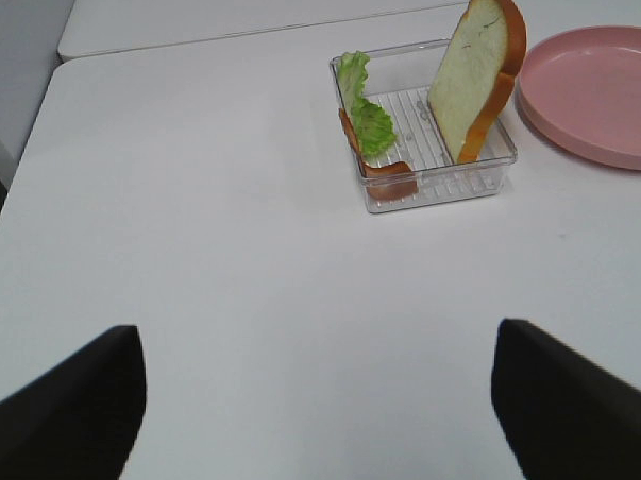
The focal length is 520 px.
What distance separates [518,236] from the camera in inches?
17.54

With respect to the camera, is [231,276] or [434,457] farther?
[231,276]

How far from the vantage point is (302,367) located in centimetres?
38.6

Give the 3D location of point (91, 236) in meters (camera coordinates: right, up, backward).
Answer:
(-0.209, 0.004, -0.481)

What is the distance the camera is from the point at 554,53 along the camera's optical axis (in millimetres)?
575

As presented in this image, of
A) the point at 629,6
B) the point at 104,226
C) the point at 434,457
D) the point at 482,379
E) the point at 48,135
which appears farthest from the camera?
the point at 629,6

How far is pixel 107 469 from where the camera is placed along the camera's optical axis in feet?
0.337

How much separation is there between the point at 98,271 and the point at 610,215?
1.448 ft

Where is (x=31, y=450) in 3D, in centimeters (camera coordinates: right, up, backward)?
(-4.1, -3.0, -7.6)

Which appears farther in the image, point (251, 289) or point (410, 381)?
point (251, 289)

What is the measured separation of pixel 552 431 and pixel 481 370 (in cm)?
29.1

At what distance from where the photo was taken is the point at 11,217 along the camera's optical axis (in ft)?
1.658

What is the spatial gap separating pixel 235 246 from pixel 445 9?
0.449 meters

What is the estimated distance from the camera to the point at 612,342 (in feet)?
1.249

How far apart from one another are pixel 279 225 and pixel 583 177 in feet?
0.918

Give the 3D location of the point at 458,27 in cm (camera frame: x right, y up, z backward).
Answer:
(12.9, 20.0, -48.9)

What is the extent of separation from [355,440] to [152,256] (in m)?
0.234

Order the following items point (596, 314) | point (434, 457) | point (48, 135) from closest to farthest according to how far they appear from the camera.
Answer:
point (434, 457), point (596, 314), point (48, 135)

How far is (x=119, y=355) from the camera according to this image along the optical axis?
0.106 meters

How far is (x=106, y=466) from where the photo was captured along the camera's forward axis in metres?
0.102

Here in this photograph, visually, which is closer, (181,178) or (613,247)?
(613,247)

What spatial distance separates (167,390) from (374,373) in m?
0.149

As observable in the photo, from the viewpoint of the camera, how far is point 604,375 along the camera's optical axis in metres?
0.094
